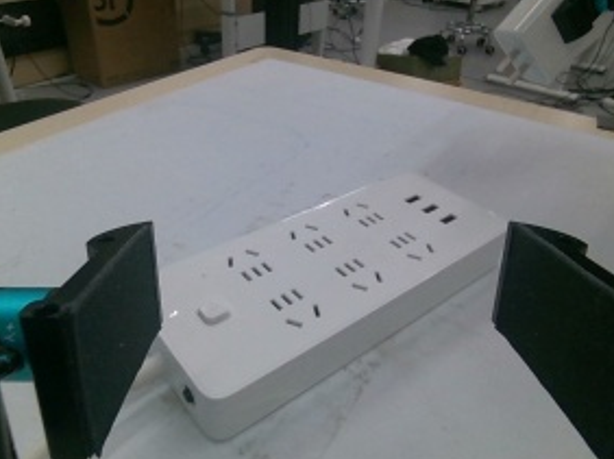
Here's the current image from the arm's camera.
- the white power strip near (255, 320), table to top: 0.032 m
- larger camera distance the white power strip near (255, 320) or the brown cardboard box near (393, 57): the brown cardboard box
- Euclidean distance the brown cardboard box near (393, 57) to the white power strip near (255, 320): 2.229 m
